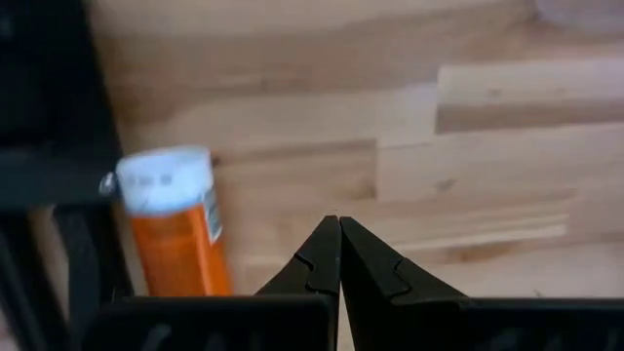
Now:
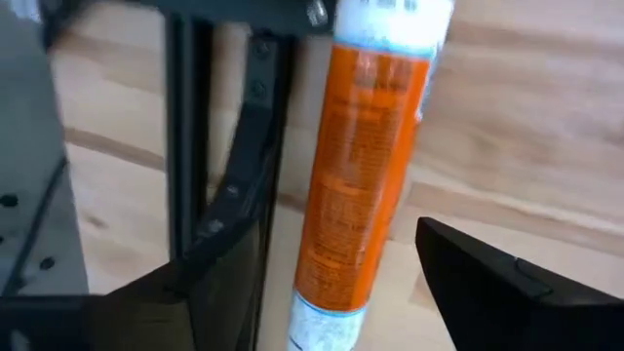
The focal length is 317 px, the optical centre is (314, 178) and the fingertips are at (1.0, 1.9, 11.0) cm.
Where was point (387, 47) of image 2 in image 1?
[166, 208]
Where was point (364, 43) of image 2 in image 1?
[147, 212]
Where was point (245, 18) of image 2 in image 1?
[46, 201]
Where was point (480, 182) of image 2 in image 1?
[291, 250]
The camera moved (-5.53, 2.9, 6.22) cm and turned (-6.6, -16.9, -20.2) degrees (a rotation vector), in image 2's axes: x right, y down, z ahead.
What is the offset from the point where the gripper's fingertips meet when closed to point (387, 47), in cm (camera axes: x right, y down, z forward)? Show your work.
Same point in image 1: (166, 208)
Lens distortion: small
Corrected for the turn = (166, 208) rotated by (6.6, 16.9, 20.2) degrees = (272, 138)
Parallax in x = 272 - 387 = -115 px
Pixels from centre = 272 - 314 = -42 px
Depth = (focal length * move right - pixels from centre * move ahead) / parallax = (317 * (-5.53) - (-42) * 6.22) / (-115) = (-1753.01 - (-261.24)) / (-115) = -1491.77 / (-115) = 13.0 cm
Right of the camera = (x - centre x) * depth / focal length = (387 - 314) * 13.0 / 317 = 3.0 cm
Down from the camera = (y - centre y) * depth / focal length = (47 - 178) * 13.0 / 317 = -5.4 cm
Offset = (right, down, depth) - fingertips = (3.0, -5.4, 13.0) - (1.0, 1.9, 11.0) = (2.0, -7.3, 2.0) cm
Between the fingers? no
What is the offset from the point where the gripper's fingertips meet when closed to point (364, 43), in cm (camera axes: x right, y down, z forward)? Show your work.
Same point in image 1: (147, 212)
Lens distortion: small
Corrected for the turn = (147, 212) rotated by (6.6, 16.9, 20.2) degrees = (256, 136)
Parallax in x = 256 - 364 = -108 px
Pixels from centre = 256 - 314 = -58 px
Depth = (focal length * move right - pixels from centre * move ahead) / parallax = (317 * (-5.53) - (-58) * 6.22) / (-108) = (-1753.01 - (-360.76)) / (-108) = -1392.25 / (-108) = 12.9 cm
Right of the camera = (x - centre x) * depth / focal length = (364 - 314) * 12.9 / 317 = 2.0 cm
Down from the camera = (y - centre y) * depth / focal length = (43 - 178) * 12.9 / 317 = -5.5 cm
Offset = (right, down, depth) - fingertips = (2.0, -5.5, 12.9) - (1.0, 1.9, 11.0) = (1.0, -7.4, 1.9) cm
Between the fingers? no
